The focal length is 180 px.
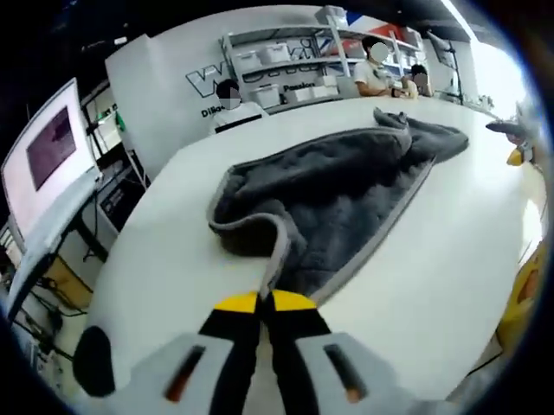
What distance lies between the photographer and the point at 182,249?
219 millimetres

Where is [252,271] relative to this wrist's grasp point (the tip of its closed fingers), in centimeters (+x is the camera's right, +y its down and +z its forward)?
(-1.8, 0.9, 4.2)

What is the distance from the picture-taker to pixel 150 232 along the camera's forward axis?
0.923 ft

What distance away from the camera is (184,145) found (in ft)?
7.336

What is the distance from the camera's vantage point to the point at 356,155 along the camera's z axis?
0.658 feet

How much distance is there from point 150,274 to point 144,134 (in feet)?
8.770

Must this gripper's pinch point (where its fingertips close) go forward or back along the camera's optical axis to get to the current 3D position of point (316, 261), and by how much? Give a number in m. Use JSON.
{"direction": "forward", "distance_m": 0.025}

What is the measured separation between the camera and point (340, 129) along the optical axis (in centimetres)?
46.4

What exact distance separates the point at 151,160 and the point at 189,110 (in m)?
0.895

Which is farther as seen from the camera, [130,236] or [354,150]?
[130,236]

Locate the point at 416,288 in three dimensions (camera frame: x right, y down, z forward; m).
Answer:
(0.114, 0.063, 0.102)

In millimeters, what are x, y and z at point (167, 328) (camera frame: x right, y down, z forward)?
(-103, 115, 126)

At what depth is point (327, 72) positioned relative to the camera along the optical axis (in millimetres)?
2201

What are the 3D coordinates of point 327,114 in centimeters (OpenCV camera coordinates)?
(23.1, -40.8, 69.0)

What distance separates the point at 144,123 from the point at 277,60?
202.2 centimetres

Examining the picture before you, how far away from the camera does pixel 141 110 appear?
176.2 centimetres

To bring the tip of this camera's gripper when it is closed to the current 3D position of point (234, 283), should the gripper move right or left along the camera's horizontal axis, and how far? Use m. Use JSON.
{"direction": "left", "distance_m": 0.035}

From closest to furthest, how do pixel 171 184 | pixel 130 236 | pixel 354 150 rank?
pixel 354 150
pixel 130 236
pixel 171 184

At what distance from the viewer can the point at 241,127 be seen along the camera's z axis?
0.923 metres

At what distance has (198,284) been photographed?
0.166 m

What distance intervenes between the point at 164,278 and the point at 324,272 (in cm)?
18.3

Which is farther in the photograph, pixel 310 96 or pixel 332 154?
pixel 310 96

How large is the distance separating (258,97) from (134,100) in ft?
5.900

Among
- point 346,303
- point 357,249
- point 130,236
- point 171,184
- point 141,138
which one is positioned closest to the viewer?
point 346,303

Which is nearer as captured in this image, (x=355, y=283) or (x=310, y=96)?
(x=355, y=283)

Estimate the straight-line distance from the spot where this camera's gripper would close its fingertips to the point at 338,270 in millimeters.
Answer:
56

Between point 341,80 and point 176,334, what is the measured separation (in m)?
2.748
